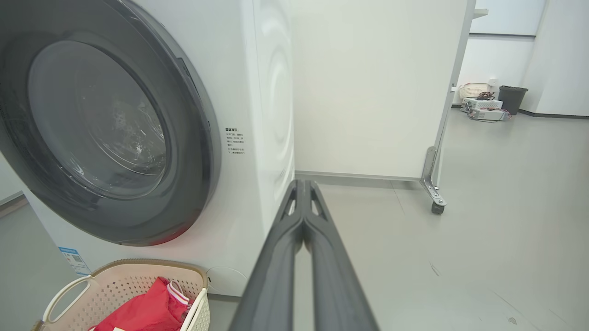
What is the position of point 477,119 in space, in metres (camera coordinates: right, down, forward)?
(1.944, -0.683, 2.351)

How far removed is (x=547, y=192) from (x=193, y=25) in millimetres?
1550

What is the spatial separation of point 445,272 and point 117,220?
0.864m

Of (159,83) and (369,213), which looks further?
(369,213)

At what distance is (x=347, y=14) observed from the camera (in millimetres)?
778

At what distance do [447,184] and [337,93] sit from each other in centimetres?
74.3

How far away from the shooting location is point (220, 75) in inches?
13.48

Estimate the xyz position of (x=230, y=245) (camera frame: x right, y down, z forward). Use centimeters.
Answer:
(-14.2, 13.6, 50.2)

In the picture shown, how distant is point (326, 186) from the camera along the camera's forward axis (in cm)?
116.4

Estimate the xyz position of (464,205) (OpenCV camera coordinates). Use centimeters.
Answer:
(73.6, 9.4, 97.1)

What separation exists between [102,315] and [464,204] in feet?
4.257

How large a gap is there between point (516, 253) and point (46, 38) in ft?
4.198

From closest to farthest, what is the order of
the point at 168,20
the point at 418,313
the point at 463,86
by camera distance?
the point at 168,20, the point at 418,313, the point at 463,86

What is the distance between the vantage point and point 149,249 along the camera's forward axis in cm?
52.5

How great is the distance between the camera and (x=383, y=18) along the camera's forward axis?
0.769 metres

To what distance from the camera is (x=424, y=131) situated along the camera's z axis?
3.067 feet

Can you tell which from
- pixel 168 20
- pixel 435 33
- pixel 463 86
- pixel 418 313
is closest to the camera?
pixel 168 20

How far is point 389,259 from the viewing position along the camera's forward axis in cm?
72.6

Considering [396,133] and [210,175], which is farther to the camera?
[396,133]

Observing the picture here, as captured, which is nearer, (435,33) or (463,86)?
(435,33)

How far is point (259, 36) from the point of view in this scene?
36.5 centimetres

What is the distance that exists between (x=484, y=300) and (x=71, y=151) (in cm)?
105.9

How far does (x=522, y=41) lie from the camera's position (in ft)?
8.078
